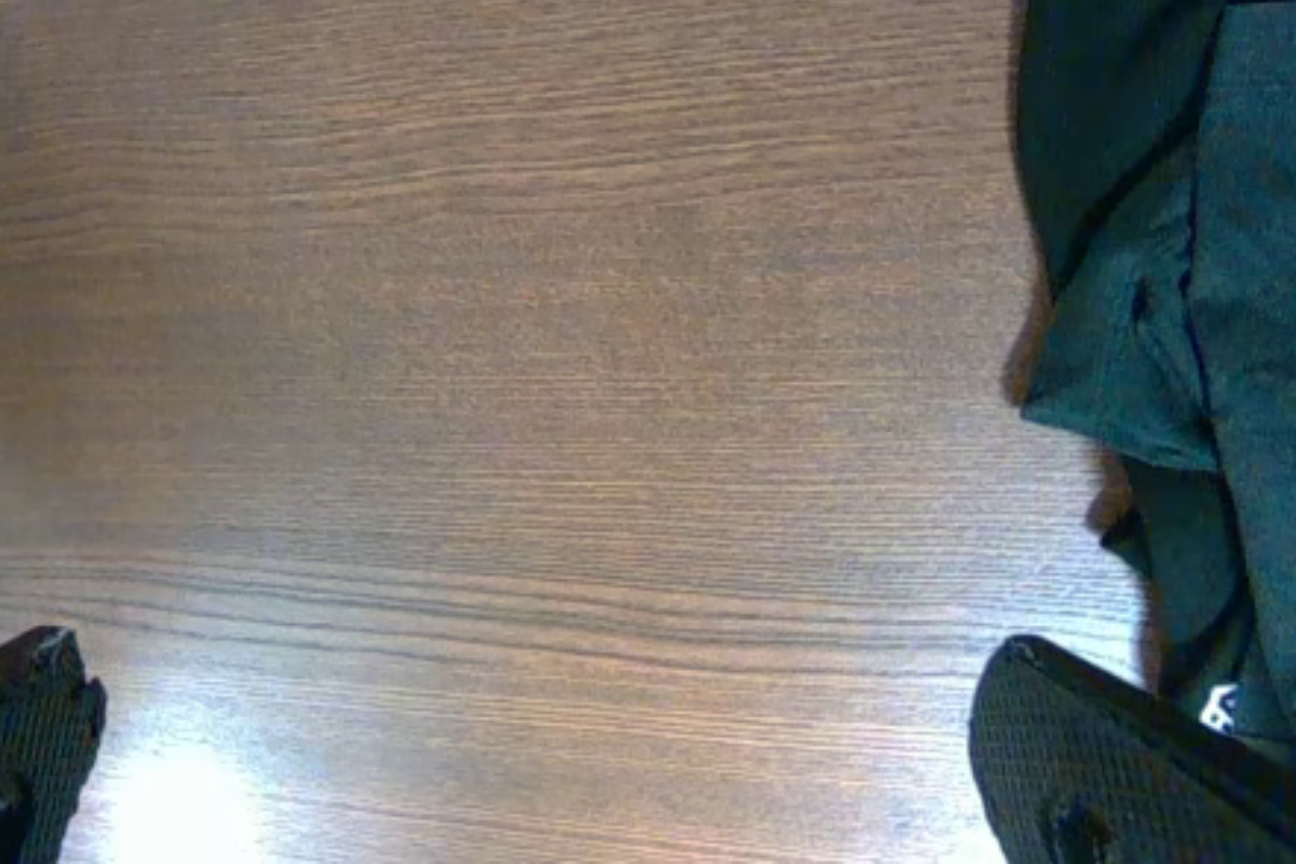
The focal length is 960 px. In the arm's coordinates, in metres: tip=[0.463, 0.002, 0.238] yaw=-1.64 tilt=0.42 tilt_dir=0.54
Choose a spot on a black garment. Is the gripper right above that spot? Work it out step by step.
Black garment: at (1250, 74)
Spot straight below the gripper: (714, 374)
Error right in the picture: about 0.150 m
Error up in the picture: about 0.093 m
Picture right, in the arm's axes = (cos(yaw), sin(yaw)) = (cos(-1.64), sin(-1.64)) = (-0.069, -0.998)
Picture up, in the arm's axes = (-sin(yaw), cos(yaw)) = (0.998, -0.069)
Move = error right * picture right + error up * picture up = 0.150 * (-0.069, -0.998) + 0.093 * (0.998, -0.069) = (0.082, -0.156) m
Target = tip + move = (0.463, 0.002) + (0.082, -0.156) = (0.545, -0.154) m
Distance to move = sqrt(0.082^2 + (-0.156)^2) = 0.176 m
Lined up (within 0.02 m)? 0.176 >= 0.02, so no
